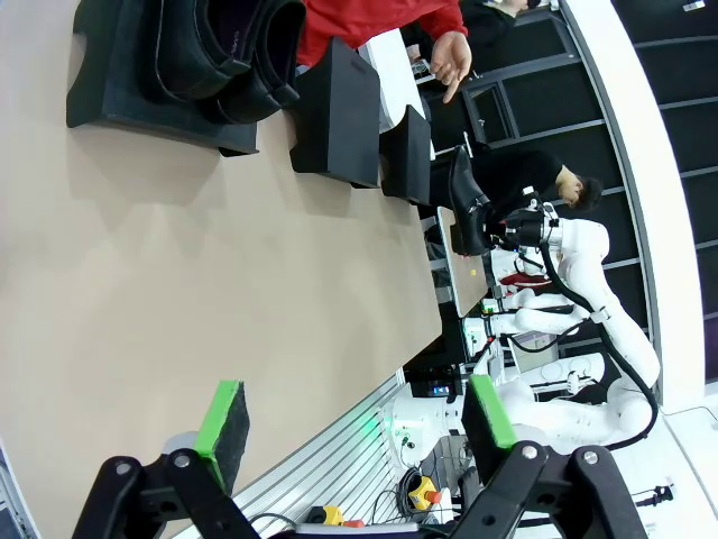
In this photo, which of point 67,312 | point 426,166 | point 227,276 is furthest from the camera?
point 426,166

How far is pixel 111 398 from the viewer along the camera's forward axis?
11.88 inches

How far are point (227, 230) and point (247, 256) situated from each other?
48 mm

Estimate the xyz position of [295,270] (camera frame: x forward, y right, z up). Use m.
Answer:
(0.651, -0.087, 0.013)

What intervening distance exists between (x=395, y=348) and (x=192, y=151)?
27.53 inches

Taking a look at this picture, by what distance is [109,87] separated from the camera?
0.276m

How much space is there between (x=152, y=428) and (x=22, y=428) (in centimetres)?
13.3

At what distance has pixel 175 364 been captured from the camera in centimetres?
38.1

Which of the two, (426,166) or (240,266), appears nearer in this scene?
(240,266)

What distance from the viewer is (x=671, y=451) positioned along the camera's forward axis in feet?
10.253

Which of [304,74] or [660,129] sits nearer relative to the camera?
[304,74]

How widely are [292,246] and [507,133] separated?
187.69 inches

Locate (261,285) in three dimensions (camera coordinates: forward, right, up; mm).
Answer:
(555, -122, -10)

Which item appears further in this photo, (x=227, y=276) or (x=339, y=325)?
(x=339, y=325)

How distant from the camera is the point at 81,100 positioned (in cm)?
28.7

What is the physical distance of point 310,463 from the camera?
78.2 centimetres

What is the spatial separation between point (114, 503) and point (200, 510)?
25 millimetres

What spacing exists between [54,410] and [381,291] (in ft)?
2.701

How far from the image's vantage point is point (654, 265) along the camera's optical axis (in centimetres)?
383.9

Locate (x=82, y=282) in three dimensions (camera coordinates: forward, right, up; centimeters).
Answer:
(30.0, -23.1, -0.4)

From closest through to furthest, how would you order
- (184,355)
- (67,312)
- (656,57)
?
(67,312) < (184,355) < (656,57)

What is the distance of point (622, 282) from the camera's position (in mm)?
4231

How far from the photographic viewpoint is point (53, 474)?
22.6cm
